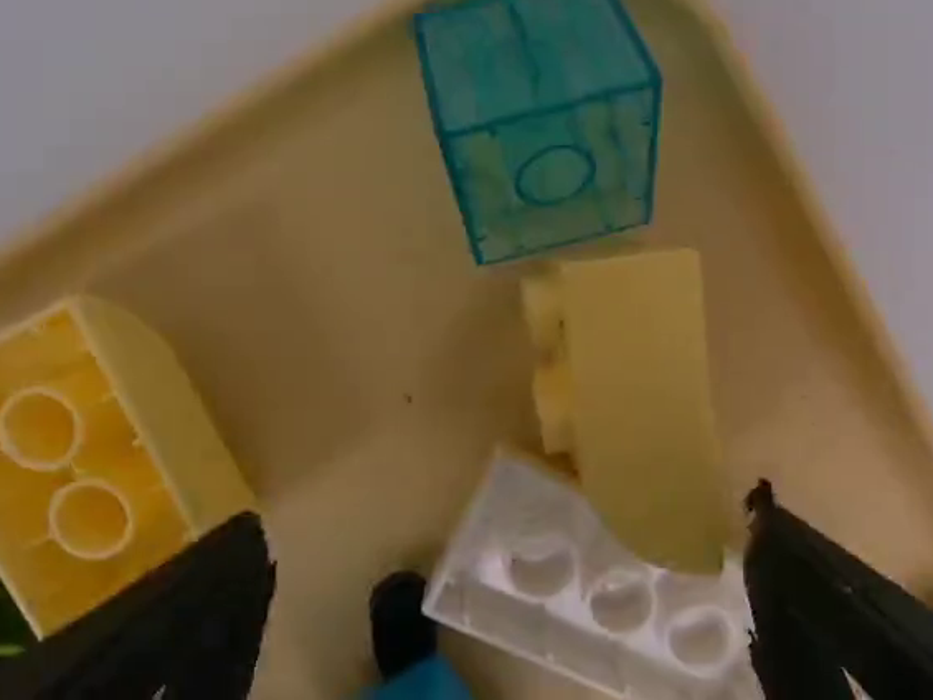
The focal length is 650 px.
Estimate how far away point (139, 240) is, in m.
0.12
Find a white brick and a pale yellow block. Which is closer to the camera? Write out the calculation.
White brick: at (542, 570), depth ≈ 11.4 cm
Pale yellow block: at (644, 387), depth ≈ 9.1 cm
Comparison: 9.1 < 11.4
Answer: pale yellow block
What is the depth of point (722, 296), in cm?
12.1
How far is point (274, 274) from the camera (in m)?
0.12
